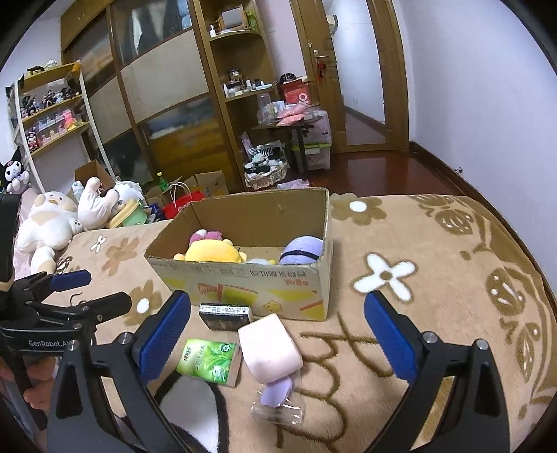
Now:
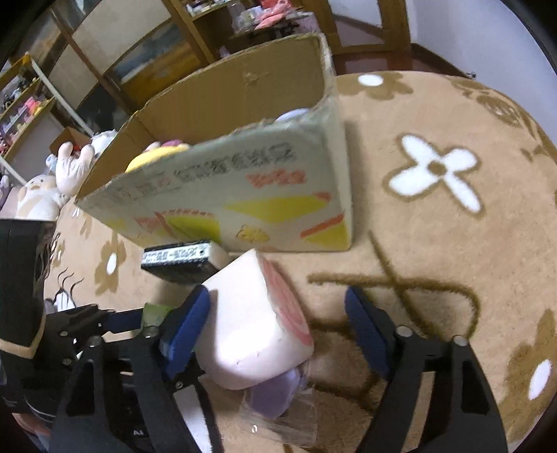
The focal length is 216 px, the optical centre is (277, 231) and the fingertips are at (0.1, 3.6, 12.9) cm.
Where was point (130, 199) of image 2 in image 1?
[207, 273]
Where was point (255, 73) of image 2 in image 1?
[284, 205]
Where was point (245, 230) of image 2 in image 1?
[271, 303]
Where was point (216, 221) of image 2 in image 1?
[255, 296]
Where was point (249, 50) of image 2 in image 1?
[282, 190]
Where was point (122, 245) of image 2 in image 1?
[157, 294]
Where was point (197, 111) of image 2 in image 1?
[239, 218]
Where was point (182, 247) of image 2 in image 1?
[231, 307]
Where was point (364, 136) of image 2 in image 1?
[344, 253]
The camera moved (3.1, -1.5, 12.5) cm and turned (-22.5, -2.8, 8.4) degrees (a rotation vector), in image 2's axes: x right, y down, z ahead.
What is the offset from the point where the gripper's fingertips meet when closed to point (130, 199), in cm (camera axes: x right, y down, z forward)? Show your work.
Match in image 1: (207, 273)
Lens distortion: too large to triangulate
Estimated depth: about 11.8 cm
Right of the camera: about -9.8 cm
Down from the camera: about -2.1 cm
Offset = (right, down, depth) - fingertips = (-9.8, -2.1, 11.8) - (0.1, 3.6, 12.9) = (-9.9, -5.7, -1.1) cm
Between the fingers? no
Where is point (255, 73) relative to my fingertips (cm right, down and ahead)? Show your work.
Match in image 1: (284, 205)
Lens distortion: too large to triangulate
Estimated depth: about 16.0 cm
Right of the camera: about -2.1 cm
Down from the camera: about -14.7 cm
Offset = (right, down, depth) - fingertips = (-2.1, -14.7, 16.0) - (0.1, 3.6, 12.9) = (-2.2, -18.3, 3.1) cm
Between the fingers? no
